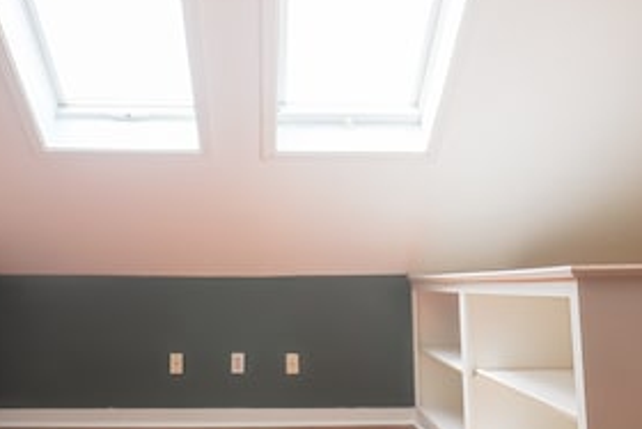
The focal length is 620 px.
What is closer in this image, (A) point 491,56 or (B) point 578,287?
(B) point 578,287

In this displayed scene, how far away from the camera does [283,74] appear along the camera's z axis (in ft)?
8.99

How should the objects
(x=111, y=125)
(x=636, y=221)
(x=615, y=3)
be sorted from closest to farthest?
1. (x=615, y=3)
2. (x=111, y=125)
3. (x=636, y=221)

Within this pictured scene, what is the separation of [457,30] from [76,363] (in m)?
2.68

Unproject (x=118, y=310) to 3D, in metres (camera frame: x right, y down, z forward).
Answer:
(-1.19, 0.56, 3.50)

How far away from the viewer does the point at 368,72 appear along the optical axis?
2.83 metres

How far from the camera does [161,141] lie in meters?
2.80

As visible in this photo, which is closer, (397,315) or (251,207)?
(251,207)

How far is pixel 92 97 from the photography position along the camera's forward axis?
277cm

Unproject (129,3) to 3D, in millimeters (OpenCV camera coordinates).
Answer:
(-801, -873, 2513)

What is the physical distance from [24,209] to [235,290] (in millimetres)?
1235

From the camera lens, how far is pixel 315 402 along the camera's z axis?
3.58 m

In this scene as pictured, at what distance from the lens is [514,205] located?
10.6ft

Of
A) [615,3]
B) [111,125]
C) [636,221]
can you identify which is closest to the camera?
[615,3]

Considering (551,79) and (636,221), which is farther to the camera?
(636,221)

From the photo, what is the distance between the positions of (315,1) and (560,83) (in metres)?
1.07

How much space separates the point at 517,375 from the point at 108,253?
2.14 m

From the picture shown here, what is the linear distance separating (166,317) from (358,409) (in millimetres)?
1235

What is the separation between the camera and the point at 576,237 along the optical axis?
3.51 m

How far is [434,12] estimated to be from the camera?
2609 millimetres

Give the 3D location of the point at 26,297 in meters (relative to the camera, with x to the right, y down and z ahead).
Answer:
(-1.70, 0.47, 3.43)

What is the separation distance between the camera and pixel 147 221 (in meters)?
3.13

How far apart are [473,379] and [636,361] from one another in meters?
1.07
